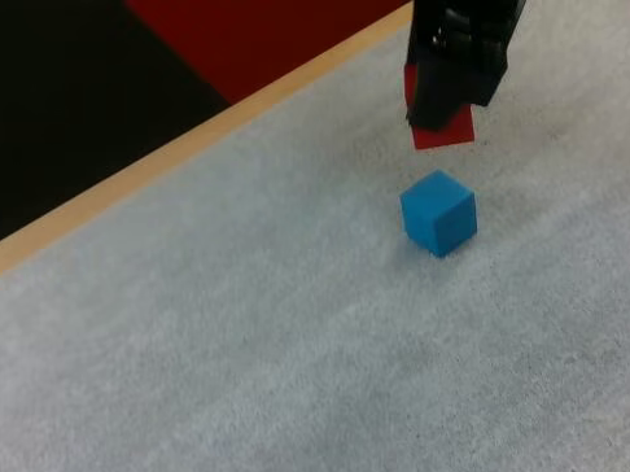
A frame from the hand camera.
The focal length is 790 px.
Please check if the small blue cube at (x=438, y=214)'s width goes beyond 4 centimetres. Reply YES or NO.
YES.
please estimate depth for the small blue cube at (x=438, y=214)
The depth is 0.543 metres.
